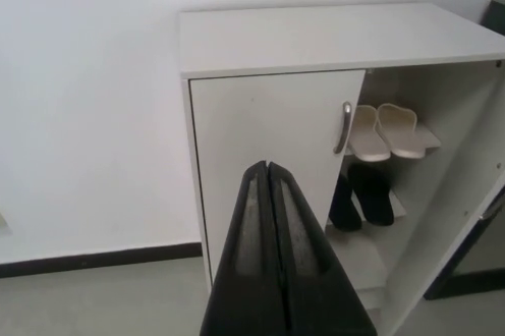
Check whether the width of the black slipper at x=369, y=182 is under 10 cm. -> Yes.
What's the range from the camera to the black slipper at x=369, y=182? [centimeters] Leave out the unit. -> 82.7
